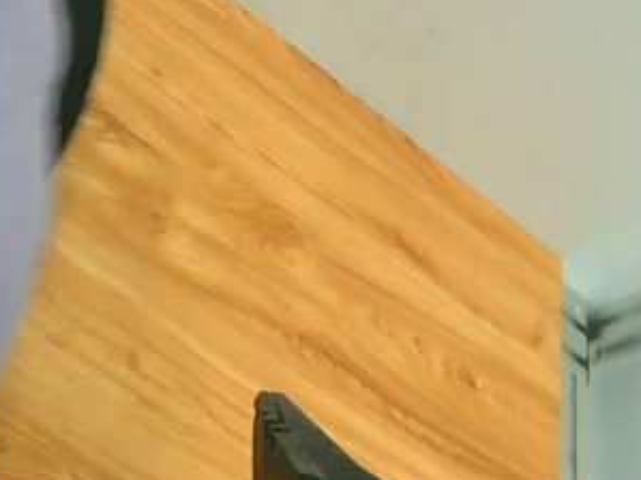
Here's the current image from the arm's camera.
Prompt: Which is farther away in this picture, the surface at x=408, y=99 or the surface at x=155, y=433? Answer in a sentence.
Response: Of the surface at x=408, y=99 and the surface at x=155, y=433, the one farther from the camera is the surface at x=408, y=99.

Prompt: How much distance separates the camera from the surface at x=331, y=401, in meters? Answer in a sentence.
Response: The surface at x=331, y=401 appears at a camera distance of 0.486 m.

Prompt: How far apart, point to point, are the surface at x=155, y=433 and the surface at x=331, y=401, in meters? Answer in a sentence.
Response: The direct distance between the surface at x=155, y=433 and the surface at x=331, y=401 works out to 0.116 m.

Prompt: Quick sanity check: the surface at x=444, y=341 more than 0.35 m out from the camera?
Response: yes

